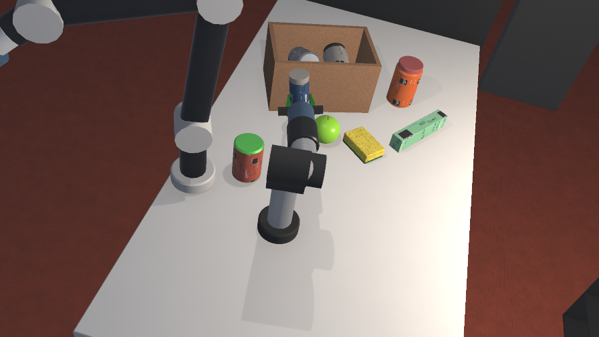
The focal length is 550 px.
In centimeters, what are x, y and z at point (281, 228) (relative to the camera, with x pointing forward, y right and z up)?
(125.9, -4.1, -13.7)

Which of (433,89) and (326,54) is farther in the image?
(433,89)

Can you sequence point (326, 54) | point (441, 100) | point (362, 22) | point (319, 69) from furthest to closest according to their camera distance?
point (362, 22), point (441, 100), point (326, 54), point (319, 69)

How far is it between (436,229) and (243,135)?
53.1cm

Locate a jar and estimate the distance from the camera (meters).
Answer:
(404,81), 1.611 meters

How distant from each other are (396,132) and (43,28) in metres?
0.92

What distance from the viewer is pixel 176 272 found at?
118.4 cm

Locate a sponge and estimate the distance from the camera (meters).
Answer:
(363, 144), 1.501 meters

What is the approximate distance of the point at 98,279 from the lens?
2.17 m

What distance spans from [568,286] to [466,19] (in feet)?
4.37

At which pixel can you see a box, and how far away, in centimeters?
(418, 130), 155.2 centimeters

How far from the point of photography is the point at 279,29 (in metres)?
1.61

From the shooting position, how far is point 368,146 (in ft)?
4.92

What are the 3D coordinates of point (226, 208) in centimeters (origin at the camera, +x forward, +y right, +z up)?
(132.3, -17.5, -9.7)

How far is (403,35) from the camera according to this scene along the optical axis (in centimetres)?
198.1

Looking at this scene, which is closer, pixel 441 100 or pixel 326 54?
pixel 326 54

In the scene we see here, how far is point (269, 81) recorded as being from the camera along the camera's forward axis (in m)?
1.57

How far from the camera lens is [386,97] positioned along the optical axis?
1711 millimetres

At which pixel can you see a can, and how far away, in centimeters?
[247, 157], 131.8 centimeters

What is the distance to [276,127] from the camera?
154.8cm

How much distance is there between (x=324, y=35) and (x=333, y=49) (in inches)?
2.54
